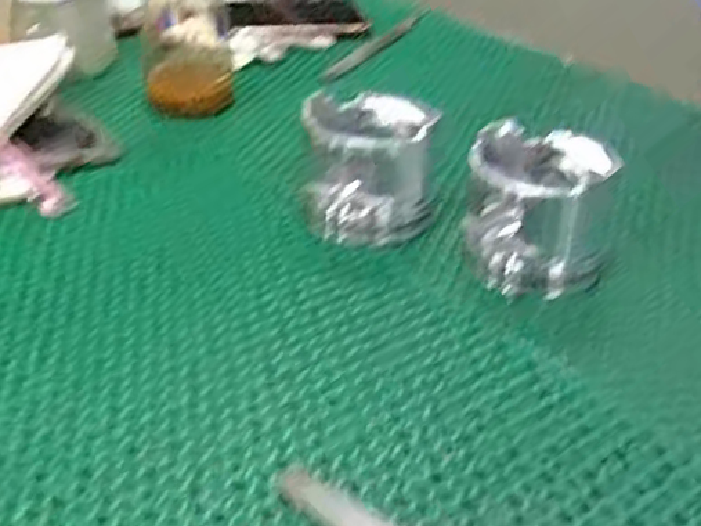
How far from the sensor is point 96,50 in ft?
2.637

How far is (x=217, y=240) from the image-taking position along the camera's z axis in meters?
0.588

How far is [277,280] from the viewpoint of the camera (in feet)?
1.778

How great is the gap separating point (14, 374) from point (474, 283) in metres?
0.279

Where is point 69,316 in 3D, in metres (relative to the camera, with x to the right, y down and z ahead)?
(-0.165, 0.031, 0.509)

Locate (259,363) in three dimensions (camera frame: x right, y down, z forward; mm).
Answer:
(-50, 55, 478)

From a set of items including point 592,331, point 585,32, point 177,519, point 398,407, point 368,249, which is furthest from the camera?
point 585,32

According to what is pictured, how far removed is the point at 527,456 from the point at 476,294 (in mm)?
141

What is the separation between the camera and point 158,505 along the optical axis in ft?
1.285

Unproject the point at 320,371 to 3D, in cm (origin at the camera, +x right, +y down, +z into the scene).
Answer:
(-1.7, 5.9, 47.4)

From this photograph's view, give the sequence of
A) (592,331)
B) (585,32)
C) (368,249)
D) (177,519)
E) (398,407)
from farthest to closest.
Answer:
1. (585,32)
2. (368,249)
3. (592,331)
4. (398,407)
5. (177,519)

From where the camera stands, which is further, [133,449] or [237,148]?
[237,148]

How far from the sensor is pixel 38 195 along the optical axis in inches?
23.98

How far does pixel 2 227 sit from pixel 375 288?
256 millimetres

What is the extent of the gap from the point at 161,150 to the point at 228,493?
1.237 feet

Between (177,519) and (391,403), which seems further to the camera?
(391,403)

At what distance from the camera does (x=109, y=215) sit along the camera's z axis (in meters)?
0.609

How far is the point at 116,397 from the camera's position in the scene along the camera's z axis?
0.452 meters

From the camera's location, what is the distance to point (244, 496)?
15.68 inches

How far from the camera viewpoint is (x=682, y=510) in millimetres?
401

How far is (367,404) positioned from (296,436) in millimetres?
42

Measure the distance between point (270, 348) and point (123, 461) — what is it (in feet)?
0.357

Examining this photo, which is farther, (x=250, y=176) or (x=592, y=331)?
(x=250, y=176)
